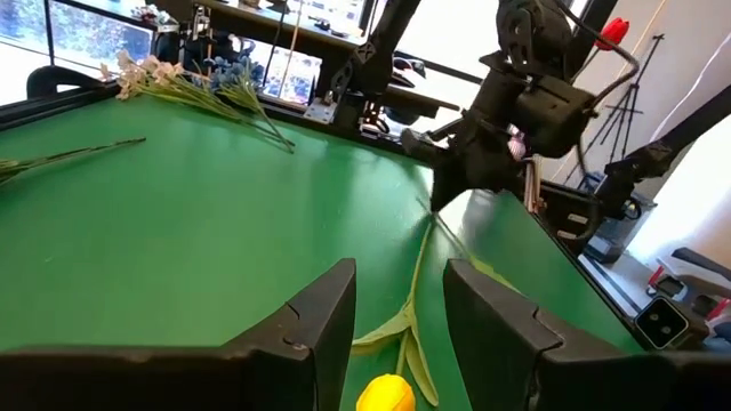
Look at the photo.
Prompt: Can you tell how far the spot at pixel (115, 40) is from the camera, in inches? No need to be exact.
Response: 86 inches.

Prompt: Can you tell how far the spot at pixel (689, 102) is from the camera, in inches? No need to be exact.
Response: 109 inches.

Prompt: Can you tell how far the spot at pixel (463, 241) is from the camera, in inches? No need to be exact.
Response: 20 inches.

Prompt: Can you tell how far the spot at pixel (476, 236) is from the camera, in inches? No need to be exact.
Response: 21 inches.

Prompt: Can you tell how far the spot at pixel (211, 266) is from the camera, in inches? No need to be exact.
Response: 13 inches.

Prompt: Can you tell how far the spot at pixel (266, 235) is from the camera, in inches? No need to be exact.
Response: 15 inches.

